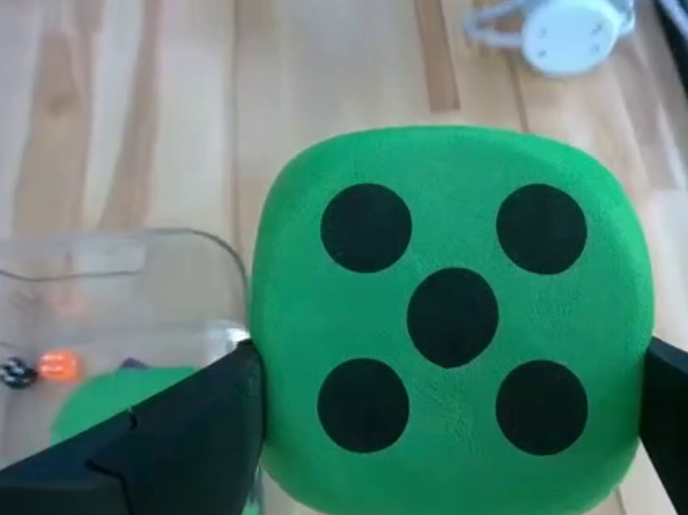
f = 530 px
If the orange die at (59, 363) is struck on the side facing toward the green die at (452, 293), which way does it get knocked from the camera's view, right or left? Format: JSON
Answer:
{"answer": "left"}
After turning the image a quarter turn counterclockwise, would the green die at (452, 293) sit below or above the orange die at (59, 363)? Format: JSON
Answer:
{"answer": "above"}
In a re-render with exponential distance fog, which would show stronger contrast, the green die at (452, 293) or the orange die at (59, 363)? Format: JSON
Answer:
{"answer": "the green die"}
